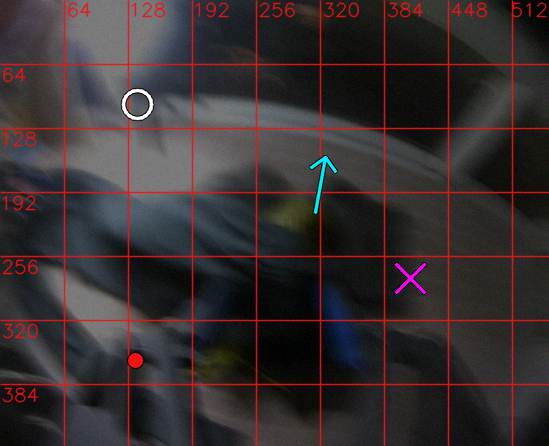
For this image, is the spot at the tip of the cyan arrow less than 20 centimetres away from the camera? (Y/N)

N

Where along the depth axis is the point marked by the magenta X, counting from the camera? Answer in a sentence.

The point marked by the magenta X sits about 31.4 centimetres away.

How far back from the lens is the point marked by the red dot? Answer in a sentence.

It's about 5.2 centimetres away.

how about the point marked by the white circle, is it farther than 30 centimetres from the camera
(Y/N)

Y

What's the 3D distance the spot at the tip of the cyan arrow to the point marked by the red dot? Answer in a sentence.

My estimate is 43.3 centimetres.

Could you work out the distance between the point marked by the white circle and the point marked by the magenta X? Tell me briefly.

77.7 centimetres or so.

